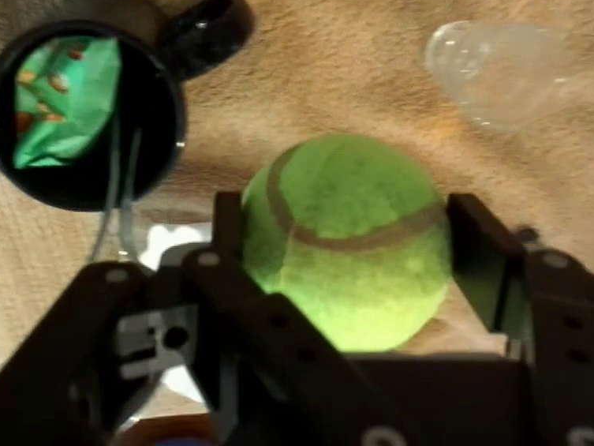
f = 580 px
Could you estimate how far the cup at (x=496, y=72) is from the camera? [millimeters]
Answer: 330 millimeters
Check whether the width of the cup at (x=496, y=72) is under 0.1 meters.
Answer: Yes
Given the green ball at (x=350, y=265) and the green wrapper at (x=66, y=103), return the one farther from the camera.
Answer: The green wrapper
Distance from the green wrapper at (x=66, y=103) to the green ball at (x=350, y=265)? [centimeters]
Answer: 15.1 centimeters
